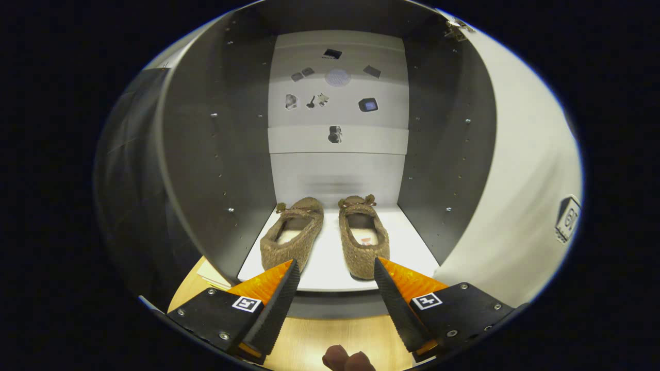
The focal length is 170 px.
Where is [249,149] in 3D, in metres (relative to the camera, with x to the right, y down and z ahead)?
(-0.162, -0.093, 0.283)

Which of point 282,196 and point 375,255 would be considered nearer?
point 375,255

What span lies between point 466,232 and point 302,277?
248 millimetres

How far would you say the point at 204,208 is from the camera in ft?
0.547

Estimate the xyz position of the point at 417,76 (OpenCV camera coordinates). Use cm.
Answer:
(18.6, -29.9, 25.6)

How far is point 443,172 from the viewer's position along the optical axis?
0.794 feet

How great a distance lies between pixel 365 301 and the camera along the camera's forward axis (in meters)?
0.331

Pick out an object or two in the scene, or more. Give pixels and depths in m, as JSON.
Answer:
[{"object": "cabinet floor", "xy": [330, 257], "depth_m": 0.275}, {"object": "open shoe cabinet", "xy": [216, 154], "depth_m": 0.187}, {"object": "back wall", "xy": [337, 170], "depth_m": 0.411}]

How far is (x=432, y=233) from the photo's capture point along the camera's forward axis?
26.9cm

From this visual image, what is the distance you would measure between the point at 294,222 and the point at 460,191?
0.279 meters

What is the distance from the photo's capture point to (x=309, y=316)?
291 millimetres

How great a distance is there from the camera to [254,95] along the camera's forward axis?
0.258 m

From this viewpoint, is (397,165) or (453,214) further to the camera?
(397,165)

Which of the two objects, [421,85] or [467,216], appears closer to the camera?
[467,216]

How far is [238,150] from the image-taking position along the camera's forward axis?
244mm

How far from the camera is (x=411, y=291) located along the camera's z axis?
82mm

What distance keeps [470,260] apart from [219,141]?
0.380 m

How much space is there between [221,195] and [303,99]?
11.60 inches
